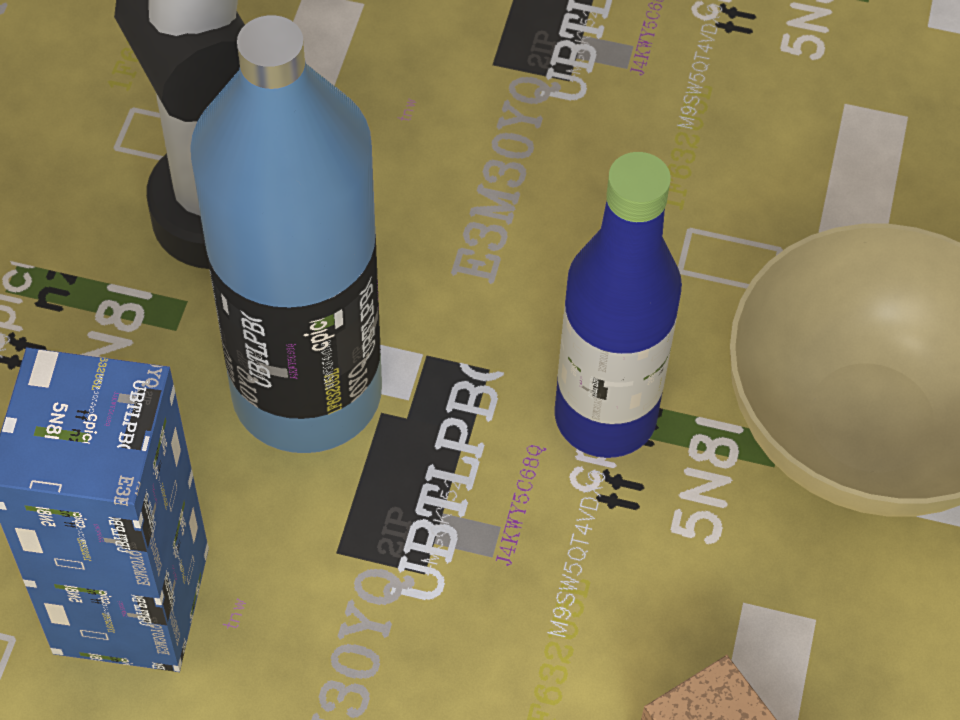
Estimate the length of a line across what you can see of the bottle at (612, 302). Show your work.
True size ~ 5.8 cm
Endpoints: (566, 296), (676, 312)
Size in the image = sqrt((676 - 566)**2 + (312 - 296)**2) = 111 px
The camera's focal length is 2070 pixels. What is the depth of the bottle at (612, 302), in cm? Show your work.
Depth = focal length * true size / size in the image = 2070 * 5.8 / 111 = 108.2 cm
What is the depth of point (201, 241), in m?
1.22
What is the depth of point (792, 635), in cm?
113.0
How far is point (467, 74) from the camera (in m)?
1.33
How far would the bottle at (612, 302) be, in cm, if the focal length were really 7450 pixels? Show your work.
Depth = focal length * true size / size in the image = 7450 * 5.8 / 111 = 389.3 cm
